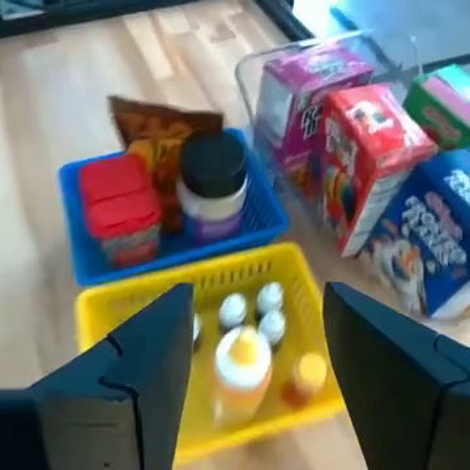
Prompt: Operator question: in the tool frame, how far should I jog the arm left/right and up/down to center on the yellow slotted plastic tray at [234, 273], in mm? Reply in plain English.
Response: The alignment correction needed for the yellow slotted plastic tray at [234, 273] in the gripper's frame is 6 mm to the left and 76 mm down.

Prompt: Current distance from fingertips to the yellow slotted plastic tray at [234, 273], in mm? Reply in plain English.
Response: Measured from the fingertips, the yellow slotted plastic tray at [234, 273] is 191 mm away.

